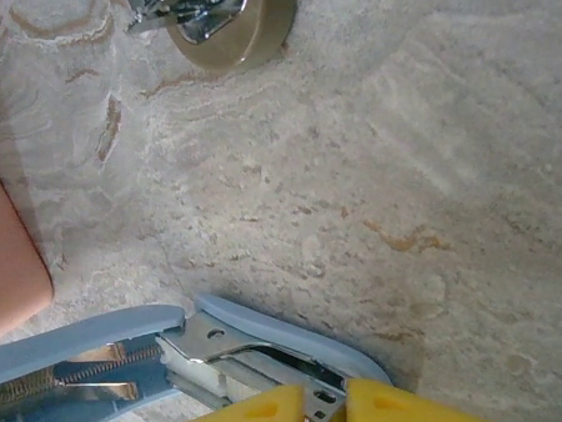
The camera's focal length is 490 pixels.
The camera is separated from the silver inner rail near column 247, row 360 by 11 cm.
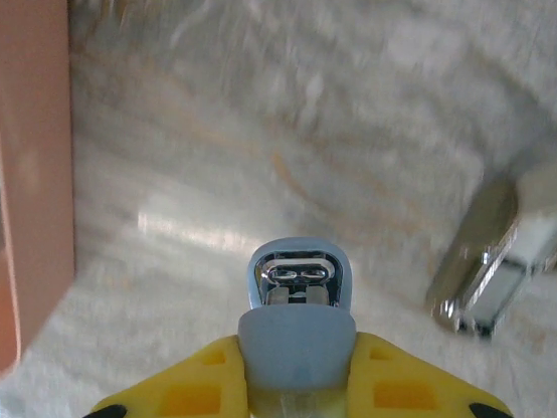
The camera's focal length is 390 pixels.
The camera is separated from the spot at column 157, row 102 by 14 cm.
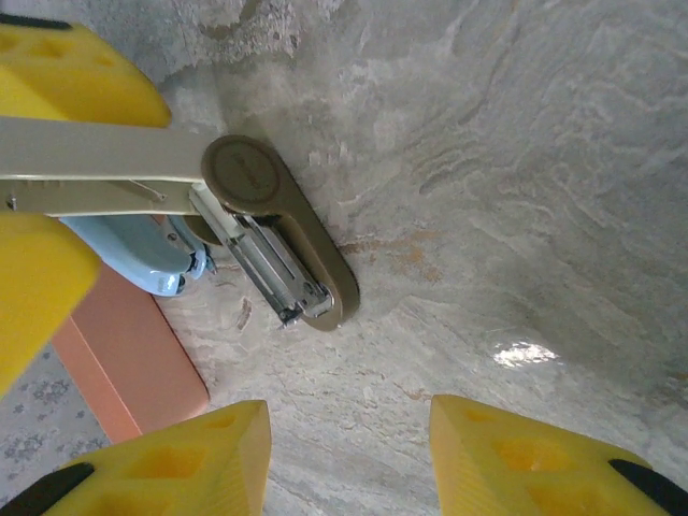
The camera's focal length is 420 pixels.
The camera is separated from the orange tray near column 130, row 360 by 24 cm.
